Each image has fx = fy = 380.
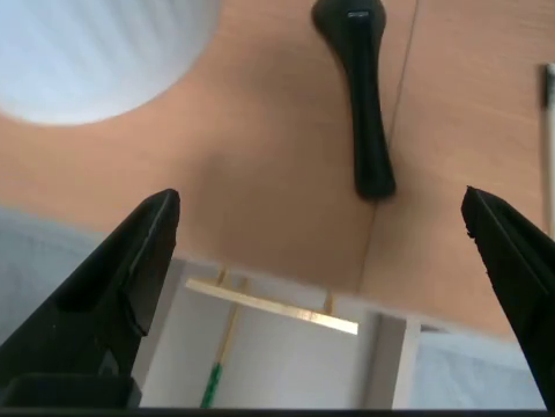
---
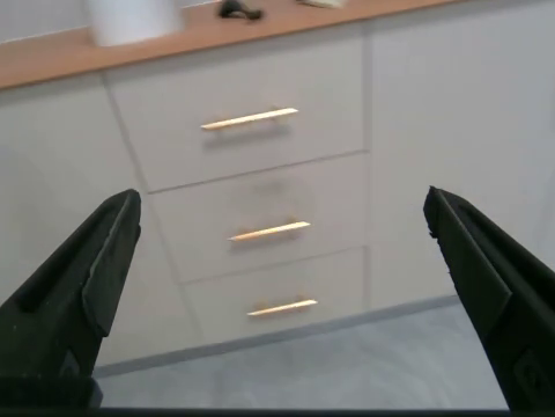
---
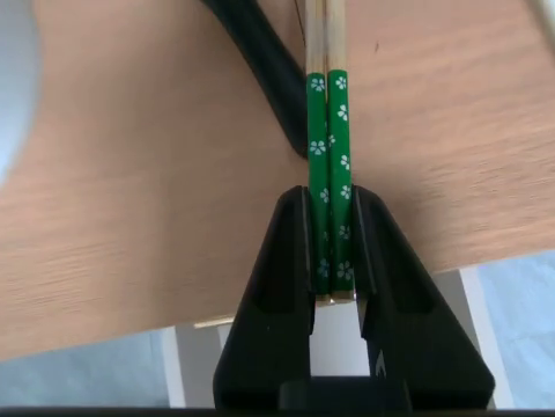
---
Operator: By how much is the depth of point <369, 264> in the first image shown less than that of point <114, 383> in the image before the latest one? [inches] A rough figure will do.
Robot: 29
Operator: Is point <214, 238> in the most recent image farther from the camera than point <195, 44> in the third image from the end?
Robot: No
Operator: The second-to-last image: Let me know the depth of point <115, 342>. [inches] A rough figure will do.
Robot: 34
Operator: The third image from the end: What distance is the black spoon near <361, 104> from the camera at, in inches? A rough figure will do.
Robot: 9
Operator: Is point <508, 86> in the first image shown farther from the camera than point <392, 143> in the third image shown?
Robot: Yes
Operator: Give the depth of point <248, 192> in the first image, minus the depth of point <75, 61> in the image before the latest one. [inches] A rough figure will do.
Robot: -11
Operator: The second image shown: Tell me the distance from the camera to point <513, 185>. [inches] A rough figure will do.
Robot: 33
